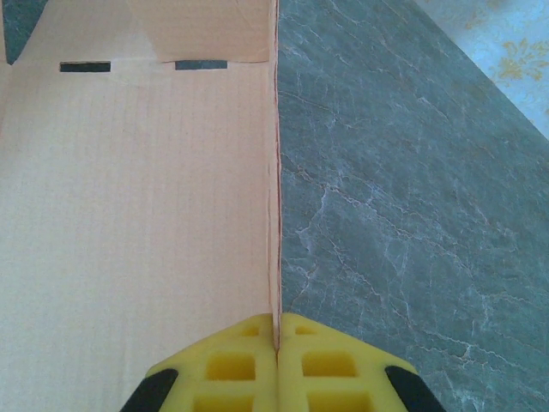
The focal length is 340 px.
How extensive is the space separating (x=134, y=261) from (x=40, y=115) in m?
0.069

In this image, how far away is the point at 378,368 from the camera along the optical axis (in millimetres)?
63

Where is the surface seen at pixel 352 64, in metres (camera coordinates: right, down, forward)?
(0.063, -0.117, 0.282)

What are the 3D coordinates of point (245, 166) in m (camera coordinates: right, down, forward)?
(-0.014, -0.016, 0.148)

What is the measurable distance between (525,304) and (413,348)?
13.6 centimetres

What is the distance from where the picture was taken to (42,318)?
0.110 metres

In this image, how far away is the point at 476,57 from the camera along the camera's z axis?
40.4 centimetres

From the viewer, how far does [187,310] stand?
0.398 feet

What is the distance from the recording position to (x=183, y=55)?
154mm

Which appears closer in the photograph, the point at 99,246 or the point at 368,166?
the point at 99,246

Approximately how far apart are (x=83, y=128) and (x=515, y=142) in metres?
0.425

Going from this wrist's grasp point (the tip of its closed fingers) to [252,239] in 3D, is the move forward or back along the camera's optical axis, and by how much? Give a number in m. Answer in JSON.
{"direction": "forward", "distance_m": 0.044}

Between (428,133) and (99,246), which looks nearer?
(99,246)

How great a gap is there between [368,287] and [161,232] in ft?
0.419

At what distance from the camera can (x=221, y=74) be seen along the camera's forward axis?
0.523ft

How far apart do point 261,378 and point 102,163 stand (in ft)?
0.348

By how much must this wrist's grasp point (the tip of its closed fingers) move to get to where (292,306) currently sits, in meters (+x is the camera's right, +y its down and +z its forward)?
(0.007, 0.018, 0.079)

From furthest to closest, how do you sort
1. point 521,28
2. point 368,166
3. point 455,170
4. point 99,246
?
point 521,28, point 455,170, point 368,166, point 99,246

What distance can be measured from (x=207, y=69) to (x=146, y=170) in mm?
59

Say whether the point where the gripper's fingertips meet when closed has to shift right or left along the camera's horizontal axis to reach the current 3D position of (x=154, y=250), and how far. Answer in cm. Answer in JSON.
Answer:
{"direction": "left", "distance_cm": 4.6}

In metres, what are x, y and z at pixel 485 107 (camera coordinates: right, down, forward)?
(0.232, -0.107, 0.372)

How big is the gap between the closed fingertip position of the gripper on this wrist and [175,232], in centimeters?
5.9

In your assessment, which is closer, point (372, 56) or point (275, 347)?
point (275, 347)

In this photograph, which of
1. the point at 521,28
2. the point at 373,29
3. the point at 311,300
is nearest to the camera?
the point at 311,300

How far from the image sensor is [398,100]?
29.4 cm

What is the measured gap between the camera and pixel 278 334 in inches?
3.05

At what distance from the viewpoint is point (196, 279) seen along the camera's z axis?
12.6 cm
